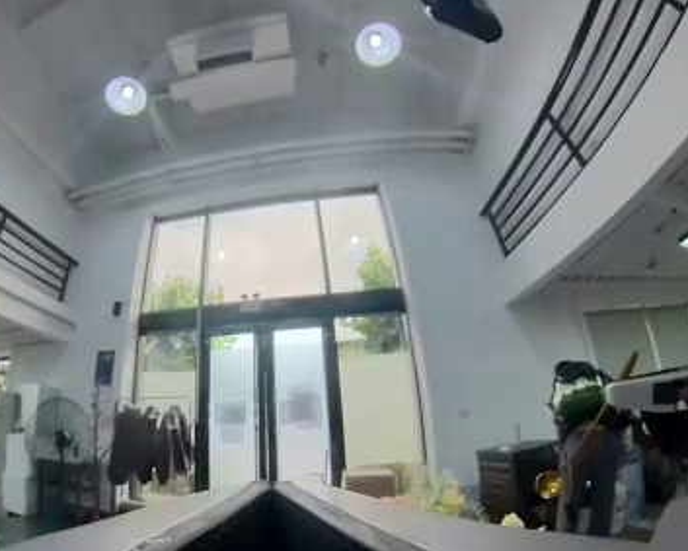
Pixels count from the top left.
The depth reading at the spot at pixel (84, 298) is 295 centimeters.
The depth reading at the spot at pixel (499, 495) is 200 centimeters.
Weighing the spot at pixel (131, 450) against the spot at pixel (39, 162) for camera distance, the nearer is the spot at pixel (131, 450).
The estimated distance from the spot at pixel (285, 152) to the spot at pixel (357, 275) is 189 centimeters.
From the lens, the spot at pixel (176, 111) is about 374 centimeters away.
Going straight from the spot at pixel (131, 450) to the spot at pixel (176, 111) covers 457 centimeters.
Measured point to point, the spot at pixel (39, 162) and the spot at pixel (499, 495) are 640 centimeters apart.
